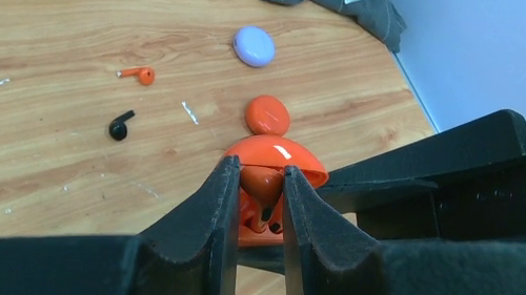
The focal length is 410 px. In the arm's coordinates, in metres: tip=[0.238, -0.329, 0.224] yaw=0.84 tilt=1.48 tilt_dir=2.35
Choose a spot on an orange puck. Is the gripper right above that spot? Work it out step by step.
Orange puck: at (268, 118)
Spot straight below the gripper: (262, 173)
Error right in the image: about 0.114 m
Error up in the image: about 0.171 m
Image right, in the arm's axes = (cos(yaw), sin(yaw)) = (cos(0.84), sin(0.84)) = (0.667, 0.745)
Image up, in the arm's axes = (-sin(yaw), cos(yaw)) = (-0.745, 0.667)
Move = error right * image right + error up * image up = 0.114 * (0.667, 0.745) + 0.171 * (-0.745, 0.667) = (-0.051, 0.199) m
Target = tip + move = (0.238, -0.329) + (-0.051, 0.199) = (0.187, -0.130) m
Distance to move = sqrt((-0.051)^2 + 0.199^2) = 0.205 m
Lined up (within 0.02 m)? 0.205 >= 0.02, so no
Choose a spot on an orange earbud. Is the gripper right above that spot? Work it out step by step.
Orange earbud: at (144, 74)
Spot straight below the gripper: (262, 173)
Error right in the image: about -0.015 m
Error up in the image: about 0.177 m
Image right, in the arm's axes = (cos(yaw), sin(yaw)) = (cos(0.84), sin(0.84)) = (0.667, 0.745)
Image up, in the arm's axes = (-sin(yaw), cos(yaw)) = (-0.745, 0.667)
Move = error right * image right + error up * image up = -0.015 * (0.667, 0.745) + 0.177 * (-0.745, 0.667) = (-0.142, 0.107) m
Target = tip + move = (0.238, -0.329) + (-0.142, 0.107) = (0.096, -0.222) m
Distance to move = sqrt((-0.142)^2 + 0.107^2) = 0.178 m
Lined up (within 0.02 m)? 0.178 >= 0.02, so no
